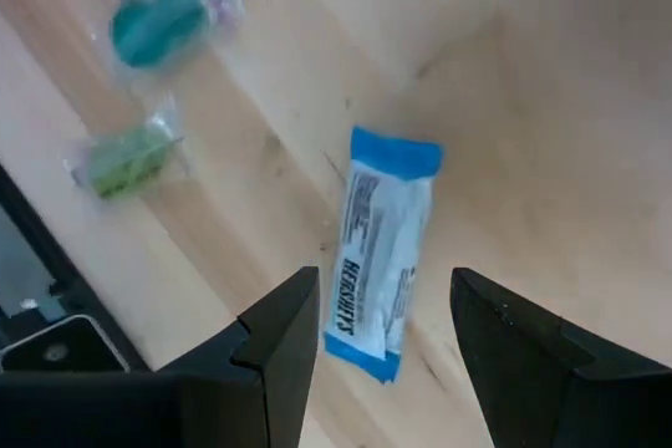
### In the image, which direction should the teal candy at pixel 158,29 be nudged to increase its distance from the blue-and-white wrapped bar, left or right?
left

### Suppose the picture were reflected as in a mirror. Where would the green candy at pixel 125,163 sit relative to the gripper, left or right?
right

### If detections are sorted by top-left-origin y in descending order, which comes first, the teal candy at pixel 158,29 or the blue-and-white wrapped bar?
the blue-and-white wrapped bar

### If a horizontal line swept down the image from its top edge, which would it touch first, the teal candy at pixel 158,29 or the green candy at pixel 125,163?
the teal candy

### From the camera's view, to which side is the gripper displaced from the teal candy at pixel 158,29, left or right?
right

### If a bug swapped left and right in a detector, which object would it wrongly call the left one, the green candy at pixel 125,163 or the blue-and-white wrapped bar?
the blue-and-white wrapped bar

